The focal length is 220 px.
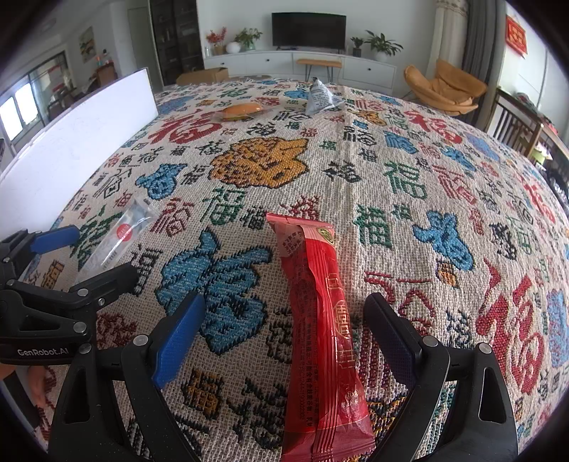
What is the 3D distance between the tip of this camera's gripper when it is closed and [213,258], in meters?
0.05

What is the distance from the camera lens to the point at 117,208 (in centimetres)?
17.1

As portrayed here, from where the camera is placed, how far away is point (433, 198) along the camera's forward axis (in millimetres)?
167

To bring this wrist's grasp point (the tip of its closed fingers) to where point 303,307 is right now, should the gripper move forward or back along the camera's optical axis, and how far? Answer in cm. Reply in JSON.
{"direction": "back", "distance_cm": 3.6}

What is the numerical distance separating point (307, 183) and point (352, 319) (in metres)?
0.11

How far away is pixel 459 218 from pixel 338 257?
132mm

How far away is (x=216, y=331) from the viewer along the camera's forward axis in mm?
108

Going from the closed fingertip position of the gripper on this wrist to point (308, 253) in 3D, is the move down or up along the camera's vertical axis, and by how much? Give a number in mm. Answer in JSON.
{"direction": "up", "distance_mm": 28}

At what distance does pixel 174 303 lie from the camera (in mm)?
118

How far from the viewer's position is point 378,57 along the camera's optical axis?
68.34 inches

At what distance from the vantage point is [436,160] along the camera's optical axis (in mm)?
210

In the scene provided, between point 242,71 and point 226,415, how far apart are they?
3.10 meters

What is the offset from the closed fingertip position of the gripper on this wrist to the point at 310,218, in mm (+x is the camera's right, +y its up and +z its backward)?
(19, 49, -28)

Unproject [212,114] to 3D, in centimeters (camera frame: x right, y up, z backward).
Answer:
(-10.7, 18.7, -29.0)

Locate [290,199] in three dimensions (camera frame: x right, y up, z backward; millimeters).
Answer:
(6, 28, -167)

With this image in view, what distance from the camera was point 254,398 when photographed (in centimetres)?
8.6

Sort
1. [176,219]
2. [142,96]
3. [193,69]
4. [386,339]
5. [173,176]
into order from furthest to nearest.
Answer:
[193,69]
[142,96]
[173,176]
[176,219]
[386,339]

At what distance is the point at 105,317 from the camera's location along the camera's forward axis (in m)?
0.11

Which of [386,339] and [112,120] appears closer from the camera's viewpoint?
[386,339]

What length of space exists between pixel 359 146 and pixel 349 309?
0.18 meters

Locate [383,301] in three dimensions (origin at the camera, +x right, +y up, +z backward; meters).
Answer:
(0.050, -0.032, -0.097)

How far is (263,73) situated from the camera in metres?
2.19

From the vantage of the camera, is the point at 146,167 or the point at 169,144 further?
the point at 169,144

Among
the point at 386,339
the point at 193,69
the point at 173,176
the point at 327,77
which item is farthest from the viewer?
the point at 193,69

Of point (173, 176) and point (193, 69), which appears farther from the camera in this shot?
point (193, 69)

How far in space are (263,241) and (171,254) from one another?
6.5cm

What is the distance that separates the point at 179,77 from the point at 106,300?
122.09 inches
